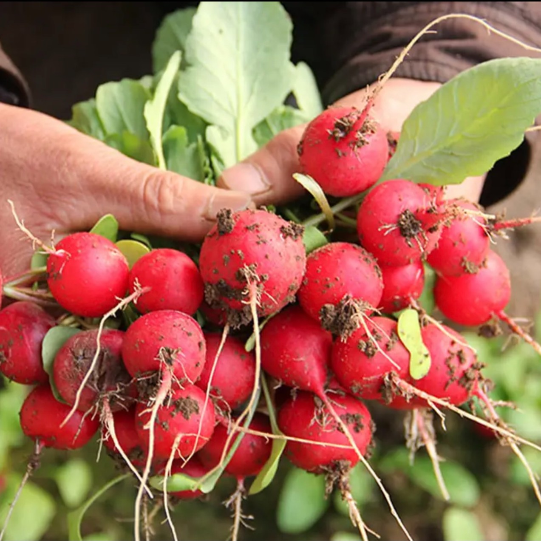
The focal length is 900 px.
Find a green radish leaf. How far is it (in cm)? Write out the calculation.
Pixel: (160, 107)
Endpoints: (158, 166), (176, 51)
Size in the image = sqrt((176 - 158)^2 + (166 - 51)^2) = 116 px
Physical size: about 5.1 cm
Depth = focal length * physical size / size in the image = 900 * 5.1 / 116 = 39.6 cm
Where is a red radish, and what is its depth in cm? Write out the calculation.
Pixel: (252, 263)
Endpoints: (218, 307), (283, 219)
Size in the image = sqrt((283 - 218)^2 + (307 - 219)^2) = 109 px
Physical size: about 3.7 cm
Depth = focal length * physical size / size in the image = 900 * 3.7 / 109 = 30.6 cm
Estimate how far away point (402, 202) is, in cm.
31.8
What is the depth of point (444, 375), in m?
0.328
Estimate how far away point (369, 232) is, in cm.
32.1
